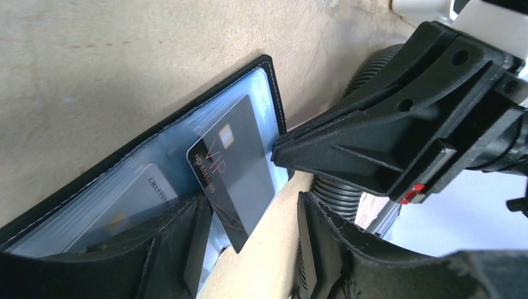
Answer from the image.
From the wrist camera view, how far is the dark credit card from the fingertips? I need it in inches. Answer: 1.0 inches
